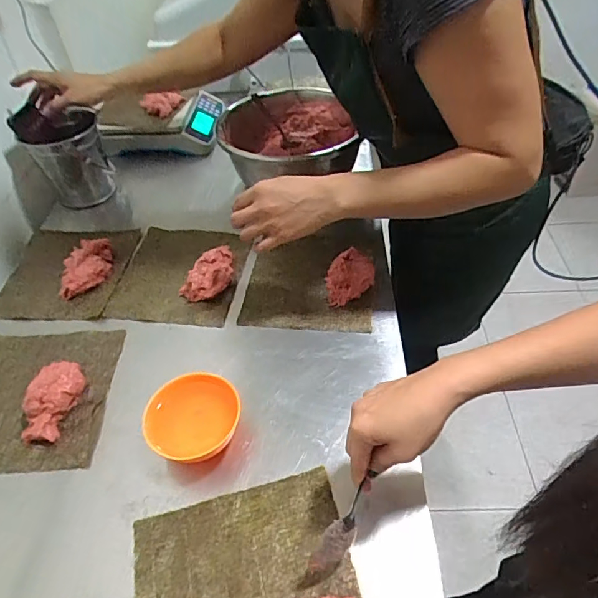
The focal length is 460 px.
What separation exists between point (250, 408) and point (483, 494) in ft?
3.266

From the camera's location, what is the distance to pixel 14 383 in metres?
0.600

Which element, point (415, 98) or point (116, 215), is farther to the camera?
point (116, 215)

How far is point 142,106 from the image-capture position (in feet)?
3.143

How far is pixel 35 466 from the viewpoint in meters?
0.526

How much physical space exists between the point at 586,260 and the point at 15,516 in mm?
2001

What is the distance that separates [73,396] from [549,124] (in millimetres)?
734

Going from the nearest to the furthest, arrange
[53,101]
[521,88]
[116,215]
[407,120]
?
[521,88] < [407,120] < [53,101] < [116,215]

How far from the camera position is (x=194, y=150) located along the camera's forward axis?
3.276 feet

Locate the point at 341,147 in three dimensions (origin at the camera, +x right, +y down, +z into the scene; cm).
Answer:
(6.7, -24.1, 74.1)

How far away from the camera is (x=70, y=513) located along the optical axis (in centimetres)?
48.7

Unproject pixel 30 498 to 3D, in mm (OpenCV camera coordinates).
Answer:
(-290, 216, 501)

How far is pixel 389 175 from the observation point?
533mm

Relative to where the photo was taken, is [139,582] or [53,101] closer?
[139,582]

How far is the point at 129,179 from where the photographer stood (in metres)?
0.966

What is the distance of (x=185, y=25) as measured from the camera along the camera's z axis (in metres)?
1.317

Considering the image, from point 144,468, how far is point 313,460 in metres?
0.190

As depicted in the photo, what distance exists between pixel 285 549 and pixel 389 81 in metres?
0.517

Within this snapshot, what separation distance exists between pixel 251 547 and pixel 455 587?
2.897ft

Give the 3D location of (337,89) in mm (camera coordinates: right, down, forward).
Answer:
(55, -296, 661)

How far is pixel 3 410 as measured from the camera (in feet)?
1.887

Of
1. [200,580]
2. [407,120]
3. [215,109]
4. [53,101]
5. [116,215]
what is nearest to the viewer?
[200,580]

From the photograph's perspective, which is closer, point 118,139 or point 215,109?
point 118,139
